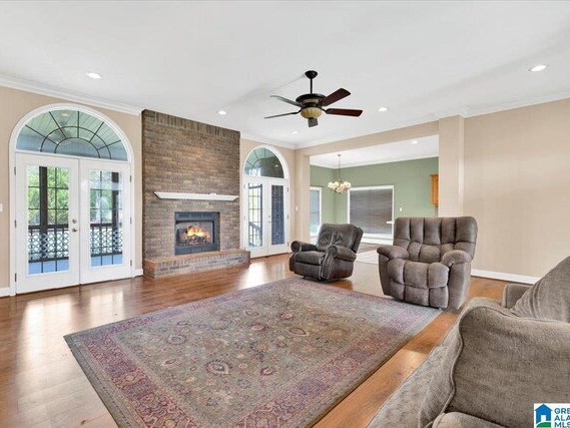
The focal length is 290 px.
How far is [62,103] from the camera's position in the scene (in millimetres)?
4253

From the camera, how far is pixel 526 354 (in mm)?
715

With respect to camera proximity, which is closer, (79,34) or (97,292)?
(79,34)

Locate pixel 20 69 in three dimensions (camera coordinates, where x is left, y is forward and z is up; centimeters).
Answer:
(325, 352, 177)

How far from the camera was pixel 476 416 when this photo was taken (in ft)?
2.41

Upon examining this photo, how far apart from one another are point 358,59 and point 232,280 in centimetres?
360

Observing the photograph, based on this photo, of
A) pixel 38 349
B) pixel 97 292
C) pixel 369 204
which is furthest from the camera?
pixel 369 204

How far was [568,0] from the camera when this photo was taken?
2475mm

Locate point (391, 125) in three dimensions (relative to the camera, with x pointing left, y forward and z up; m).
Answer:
(-2.11, 5.91, 1.76)

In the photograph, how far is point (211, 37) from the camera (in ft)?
9.59

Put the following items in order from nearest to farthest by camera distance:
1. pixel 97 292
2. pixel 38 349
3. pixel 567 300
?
1. pixel 567 300
2. pixel 38 349
3. pixel 97 292

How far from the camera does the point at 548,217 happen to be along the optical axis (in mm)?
4553

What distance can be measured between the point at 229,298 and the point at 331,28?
3.21m

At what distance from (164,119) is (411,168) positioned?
7.38m

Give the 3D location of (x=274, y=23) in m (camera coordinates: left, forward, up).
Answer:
(0.10, 2.71, 1.76)

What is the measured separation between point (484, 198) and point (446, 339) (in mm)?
4370

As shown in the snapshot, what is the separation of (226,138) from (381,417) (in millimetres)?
5952

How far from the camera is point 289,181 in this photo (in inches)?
306

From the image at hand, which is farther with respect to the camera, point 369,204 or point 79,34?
point 369,204

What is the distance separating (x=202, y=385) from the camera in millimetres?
1952

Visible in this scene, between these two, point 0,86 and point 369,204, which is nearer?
point 0,86

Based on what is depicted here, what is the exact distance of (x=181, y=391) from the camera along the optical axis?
1.88 meters

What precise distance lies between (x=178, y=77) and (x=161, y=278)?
3.13 metres
